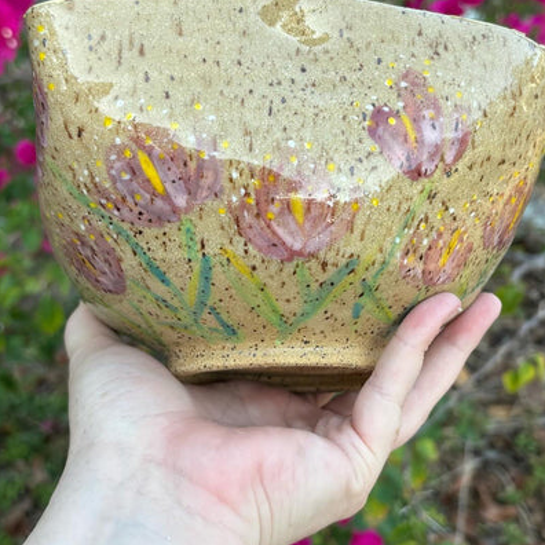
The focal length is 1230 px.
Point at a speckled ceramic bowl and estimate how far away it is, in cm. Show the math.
Pixel: (278, 167)
Opposite edges: (43, 171), (538, 167)
Size in the image = √((538 − 43)² + (171 − 167)²) = 495 px
Real size ≈ 14.5 cm
Depth = focal length × real size / size in the image = 1230 × 14.5 / 495 = 36.0 cm
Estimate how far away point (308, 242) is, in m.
0.36
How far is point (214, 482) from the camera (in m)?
0.38
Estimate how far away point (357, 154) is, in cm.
35.3
